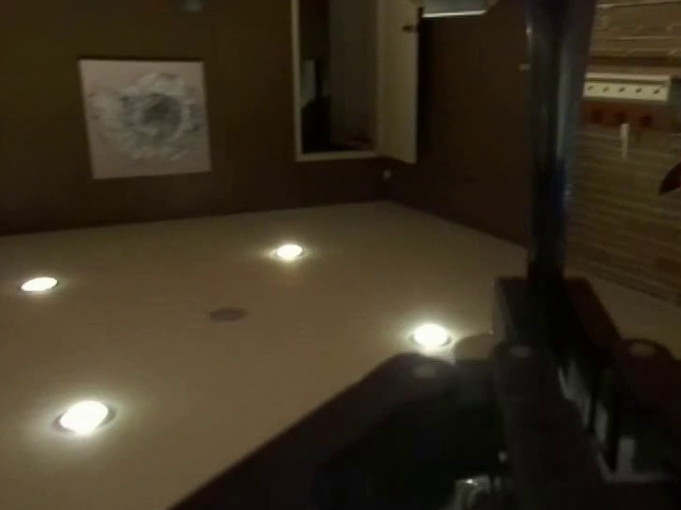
Who's closer to the camera, the spot at pixel (216, 6) or the spot at pixel (644, 257)?
A) the spot at pixel (216, 6) B) the spot at pixel (644, 257)
B) the spot at pixel (644, 257)

Depth of the spot at pixel (328, 440) from the viewer? Round it.
0.1 m

Depth to the spot at pixel (451, 121), please.
A) 8.3 m B) 5.0 m
B) 5.0 m

